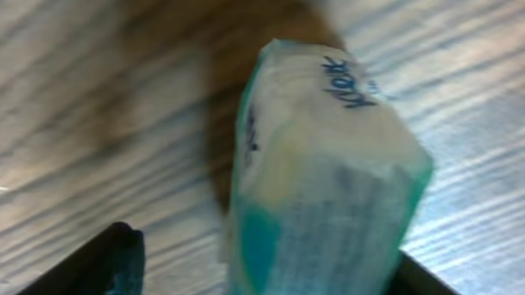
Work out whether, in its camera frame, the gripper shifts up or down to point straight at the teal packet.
Up.
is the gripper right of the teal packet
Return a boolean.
False
